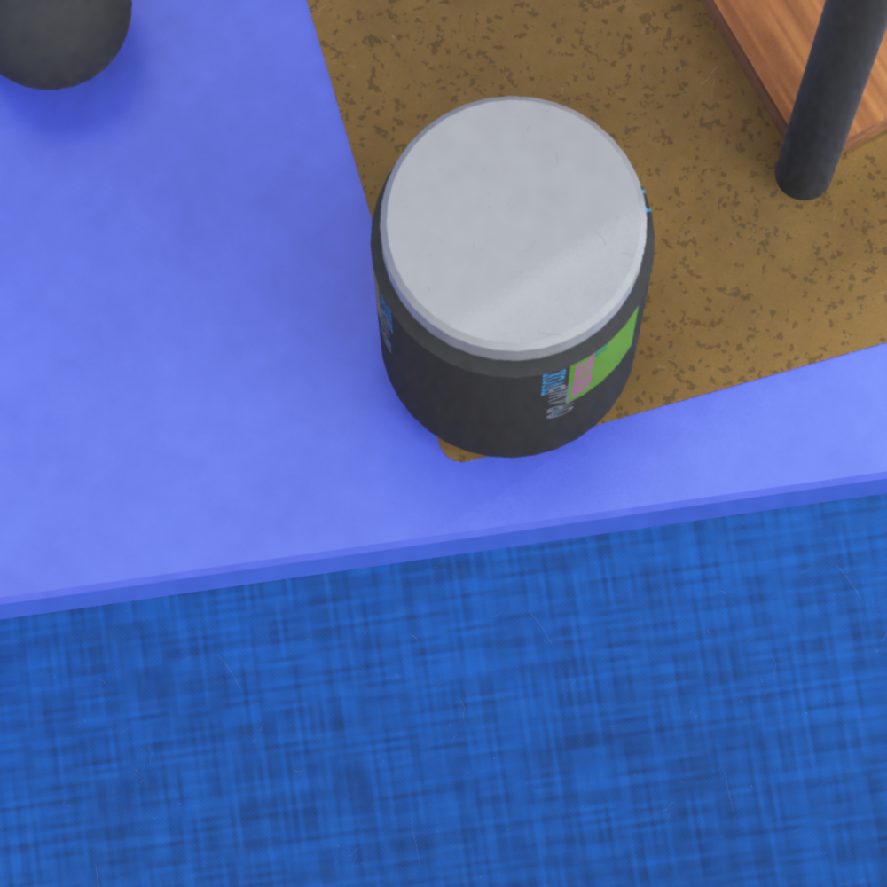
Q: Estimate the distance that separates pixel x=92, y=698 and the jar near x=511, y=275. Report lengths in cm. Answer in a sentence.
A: It's about 107.9 centimetres.
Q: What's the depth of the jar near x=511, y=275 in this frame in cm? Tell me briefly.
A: Depth: 92.5 centimetres.
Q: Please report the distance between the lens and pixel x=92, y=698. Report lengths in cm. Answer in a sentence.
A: It's 195.6 centimetres away.
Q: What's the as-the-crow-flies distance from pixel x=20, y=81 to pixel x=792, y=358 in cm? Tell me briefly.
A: Estimated: 27.7 centimetres.
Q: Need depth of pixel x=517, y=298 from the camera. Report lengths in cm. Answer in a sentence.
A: It's roughly 92.4 centimetres from the lens.
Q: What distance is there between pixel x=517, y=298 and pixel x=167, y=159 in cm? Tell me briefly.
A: Best guess: 19.9 centimetres.
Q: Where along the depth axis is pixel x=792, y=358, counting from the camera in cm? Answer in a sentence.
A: I'd estimate 105.5 centimetres.
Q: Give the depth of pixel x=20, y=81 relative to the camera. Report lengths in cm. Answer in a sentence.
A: I'd say 105.2 centimetres.
